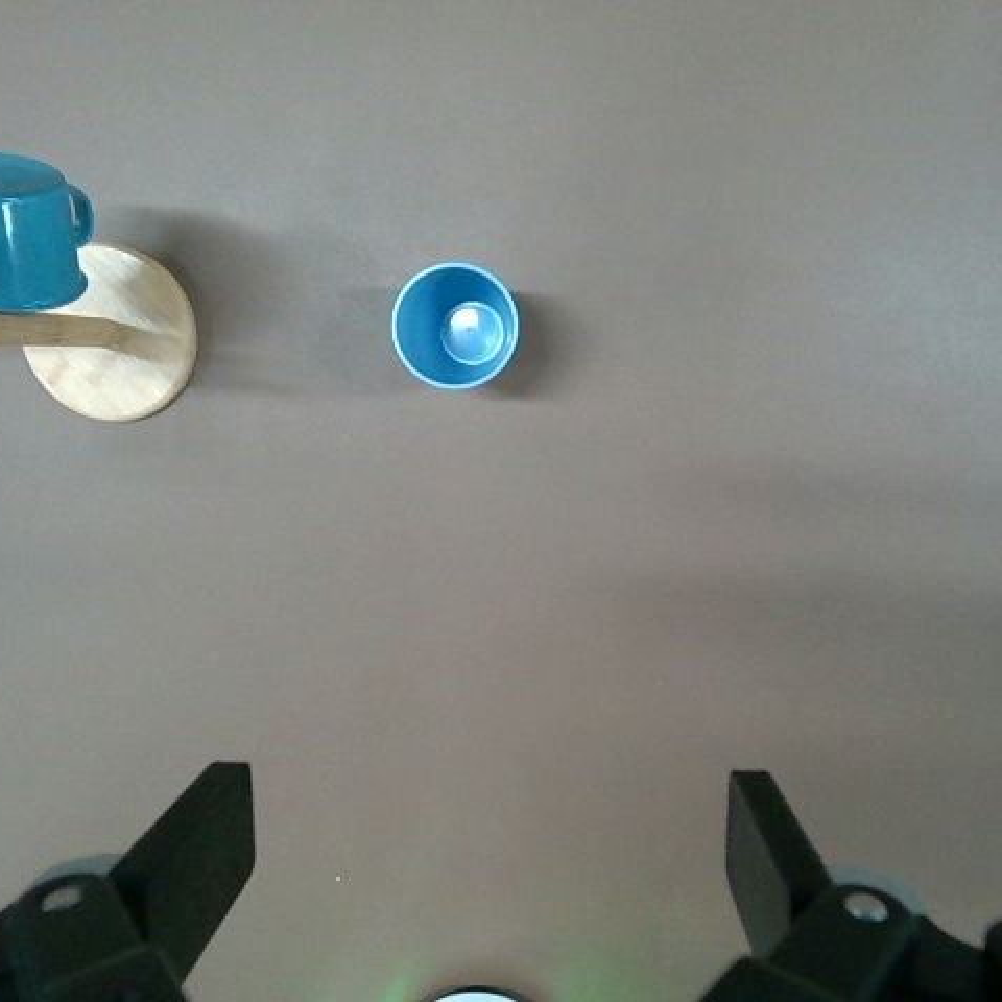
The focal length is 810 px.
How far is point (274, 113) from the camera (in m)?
0.58
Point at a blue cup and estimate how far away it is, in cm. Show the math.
Location: (15, 220)
Opposite edges: (15, 155), (15, 309)
Apparent span = 309 - 155 = 154 px
Real span ≈ 9.0 cm
Depth = focal length × real span / apparent span = 810 × 9.0 / 154 = 47.3 cm
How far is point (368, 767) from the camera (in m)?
0.67
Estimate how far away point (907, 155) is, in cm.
57.9
